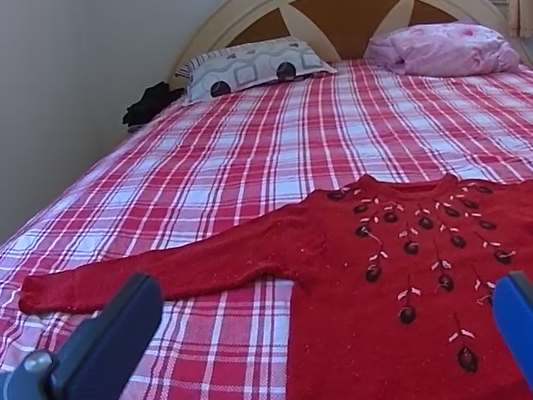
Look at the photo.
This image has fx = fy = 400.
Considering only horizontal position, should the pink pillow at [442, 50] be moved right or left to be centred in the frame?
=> left
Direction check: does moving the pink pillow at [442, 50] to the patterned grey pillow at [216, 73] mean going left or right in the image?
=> left
